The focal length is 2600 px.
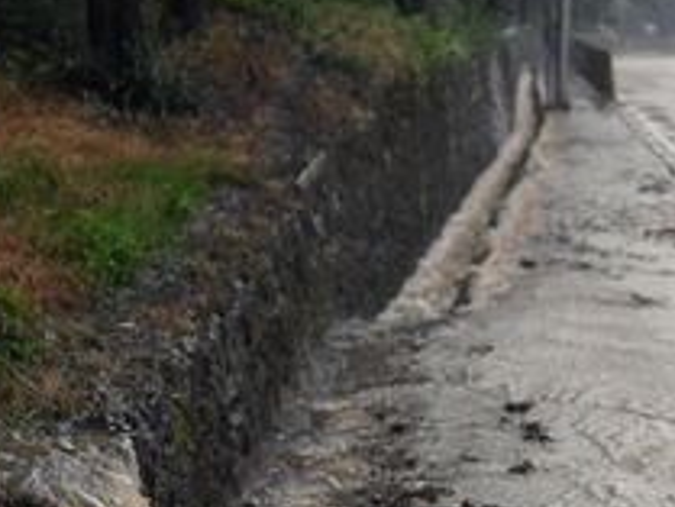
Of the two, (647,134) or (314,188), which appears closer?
(314,188)

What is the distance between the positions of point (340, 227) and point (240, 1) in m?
6.59

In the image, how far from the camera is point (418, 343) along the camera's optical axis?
576 inches

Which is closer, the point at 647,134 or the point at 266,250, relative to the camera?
the point at 266,250

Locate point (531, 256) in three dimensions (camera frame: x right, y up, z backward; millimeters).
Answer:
(1535, -25, -20601)

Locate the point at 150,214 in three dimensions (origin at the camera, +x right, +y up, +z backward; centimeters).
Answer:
(-85, 18, -1186)

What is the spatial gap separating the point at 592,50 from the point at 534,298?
4508cm

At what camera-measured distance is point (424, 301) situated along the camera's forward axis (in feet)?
59.6

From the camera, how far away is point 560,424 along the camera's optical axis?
11358mm

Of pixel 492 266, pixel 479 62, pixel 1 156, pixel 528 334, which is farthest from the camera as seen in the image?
pixel 479 62

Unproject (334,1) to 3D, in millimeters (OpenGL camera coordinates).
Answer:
(-32, 2552, -26383)

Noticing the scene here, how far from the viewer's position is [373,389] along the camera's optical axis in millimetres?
12920

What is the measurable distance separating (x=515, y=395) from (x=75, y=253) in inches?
105

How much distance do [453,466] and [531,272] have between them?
28.9 feet

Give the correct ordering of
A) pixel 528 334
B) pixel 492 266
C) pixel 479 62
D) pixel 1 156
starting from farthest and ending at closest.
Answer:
pixel 479 62, pixel 492 266, pixel 528 334, pixel 1 156

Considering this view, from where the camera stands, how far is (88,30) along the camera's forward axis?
641 inches

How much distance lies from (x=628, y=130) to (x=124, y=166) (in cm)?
3114

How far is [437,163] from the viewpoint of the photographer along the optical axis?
25.2 m

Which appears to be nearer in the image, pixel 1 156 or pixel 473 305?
pixel 1 156

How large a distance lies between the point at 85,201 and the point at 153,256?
2.89ft

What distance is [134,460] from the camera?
795cm

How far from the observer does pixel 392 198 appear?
65.9 ft

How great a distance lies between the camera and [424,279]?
788 inches
